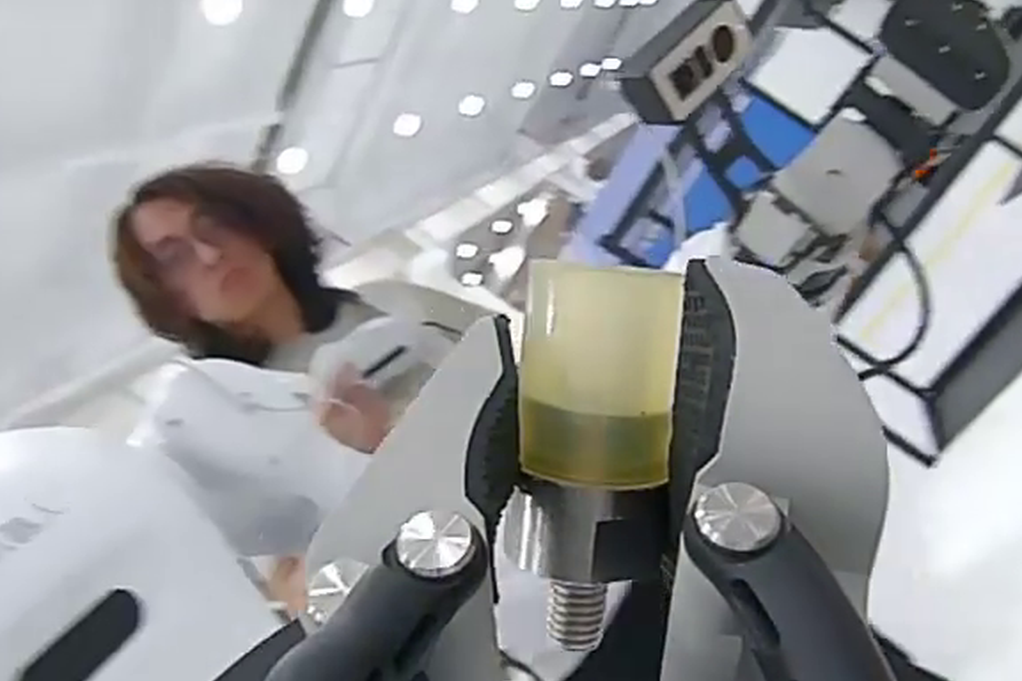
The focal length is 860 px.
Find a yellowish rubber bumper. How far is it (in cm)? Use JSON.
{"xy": [595, 389], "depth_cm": 11.5}
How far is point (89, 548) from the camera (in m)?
0.394
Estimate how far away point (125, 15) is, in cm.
379.1
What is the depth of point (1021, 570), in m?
0.588
